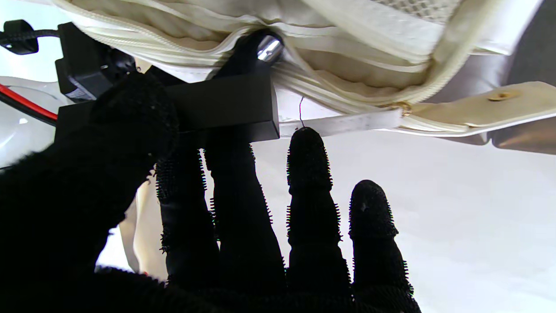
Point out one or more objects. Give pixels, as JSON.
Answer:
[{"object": "bag", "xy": [348, 76]}]

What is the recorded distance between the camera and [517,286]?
0.370 meters

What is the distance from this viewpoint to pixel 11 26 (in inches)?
7.32

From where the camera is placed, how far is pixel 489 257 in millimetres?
386

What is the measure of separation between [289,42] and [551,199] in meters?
0.446

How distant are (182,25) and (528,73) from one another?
18.24 inches

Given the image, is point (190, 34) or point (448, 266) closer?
point (190, 34)

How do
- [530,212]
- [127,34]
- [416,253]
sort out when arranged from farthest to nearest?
[416,253] → [530,212] → [127,34]

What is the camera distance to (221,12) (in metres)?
0.140

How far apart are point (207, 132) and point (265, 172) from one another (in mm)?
508

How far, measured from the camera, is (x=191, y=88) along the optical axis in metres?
0.109

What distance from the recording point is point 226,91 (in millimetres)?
106

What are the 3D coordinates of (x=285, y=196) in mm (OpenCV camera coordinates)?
(17, 94, 576)

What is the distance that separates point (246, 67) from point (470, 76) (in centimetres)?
40.3

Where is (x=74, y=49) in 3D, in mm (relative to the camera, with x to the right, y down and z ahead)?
(-113, -59, 131)

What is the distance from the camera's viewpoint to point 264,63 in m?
0.153

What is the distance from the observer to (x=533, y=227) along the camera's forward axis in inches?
14.09

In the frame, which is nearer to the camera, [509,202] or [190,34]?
[190,34]
